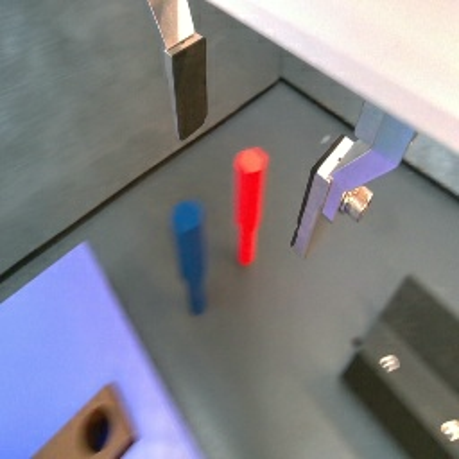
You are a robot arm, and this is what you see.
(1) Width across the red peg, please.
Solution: 2.3 centimetres
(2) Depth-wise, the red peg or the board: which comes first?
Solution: the board
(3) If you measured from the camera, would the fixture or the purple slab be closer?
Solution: the purple slab
